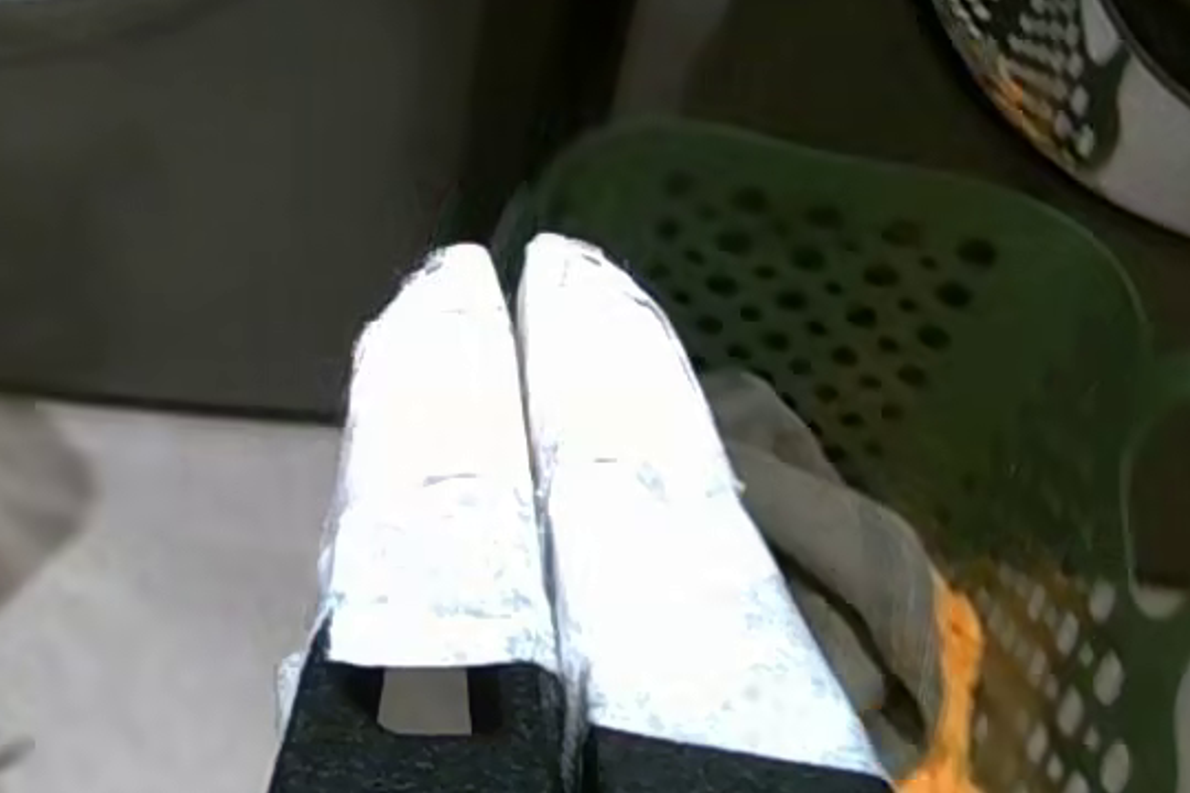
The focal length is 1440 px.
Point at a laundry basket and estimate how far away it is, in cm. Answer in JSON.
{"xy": [922, 302], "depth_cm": 75.1}
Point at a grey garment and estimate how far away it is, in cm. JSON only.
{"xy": [853, 545], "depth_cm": 67.6}
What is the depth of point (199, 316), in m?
0.894
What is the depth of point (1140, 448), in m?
0.654
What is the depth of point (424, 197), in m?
0.806
